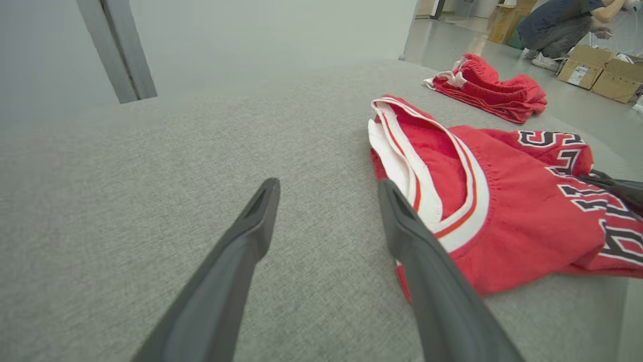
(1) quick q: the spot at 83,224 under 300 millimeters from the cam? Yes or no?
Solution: yes
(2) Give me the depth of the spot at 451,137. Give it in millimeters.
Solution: 201 millimeters
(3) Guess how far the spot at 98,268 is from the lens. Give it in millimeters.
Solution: 126 millimeters
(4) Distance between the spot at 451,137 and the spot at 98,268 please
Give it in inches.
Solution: 10.0 inches
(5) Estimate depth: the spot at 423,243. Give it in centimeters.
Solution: 7.6 centimeters
